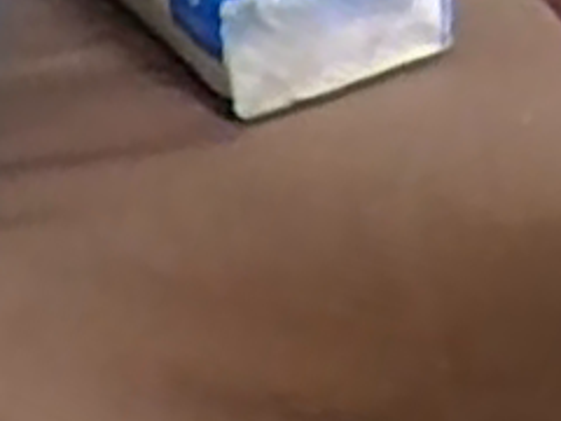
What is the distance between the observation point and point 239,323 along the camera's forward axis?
0.556m

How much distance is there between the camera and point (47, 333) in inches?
21.42

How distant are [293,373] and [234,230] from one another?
53mm

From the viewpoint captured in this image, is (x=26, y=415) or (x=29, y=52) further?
(x=29, y=52)

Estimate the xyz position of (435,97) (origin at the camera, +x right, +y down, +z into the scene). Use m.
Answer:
(0.054, -0.040, 0.579)

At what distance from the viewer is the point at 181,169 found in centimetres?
54.7

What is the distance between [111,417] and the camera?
21.53 inches

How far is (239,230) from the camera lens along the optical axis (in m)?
0.552

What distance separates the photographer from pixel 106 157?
0.560 meters

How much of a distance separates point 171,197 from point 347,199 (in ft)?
0.201

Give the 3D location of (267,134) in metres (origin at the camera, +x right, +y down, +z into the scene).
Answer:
(-0.004, -0.026, 0.565)

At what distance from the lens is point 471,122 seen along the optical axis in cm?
57.7

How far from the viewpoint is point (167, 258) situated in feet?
1.800

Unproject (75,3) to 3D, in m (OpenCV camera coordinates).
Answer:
(-0.081, -0.082, 0.647)

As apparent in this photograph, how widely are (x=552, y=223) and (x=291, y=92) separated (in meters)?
0.101

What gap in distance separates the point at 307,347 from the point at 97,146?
100 mm

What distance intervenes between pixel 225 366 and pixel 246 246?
0.041 meters

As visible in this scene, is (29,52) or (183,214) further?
(29,52)

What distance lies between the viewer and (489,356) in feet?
1.920
